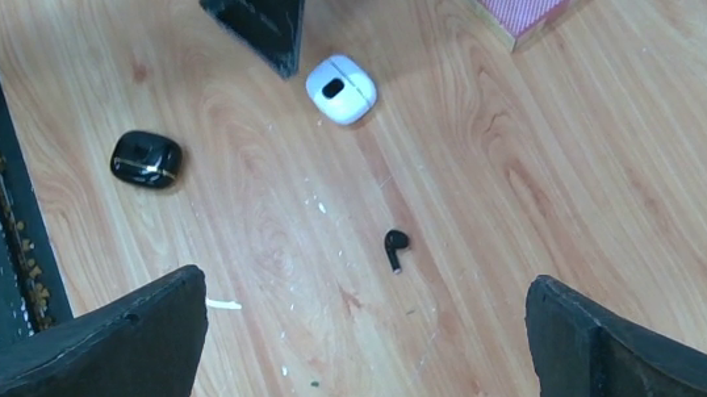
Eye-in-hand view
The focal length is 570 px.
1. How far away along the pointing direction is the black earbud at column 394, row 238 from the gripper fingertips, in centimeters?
17.8 cm.
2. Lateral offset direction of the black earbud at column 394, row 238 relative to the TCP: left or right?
Right.
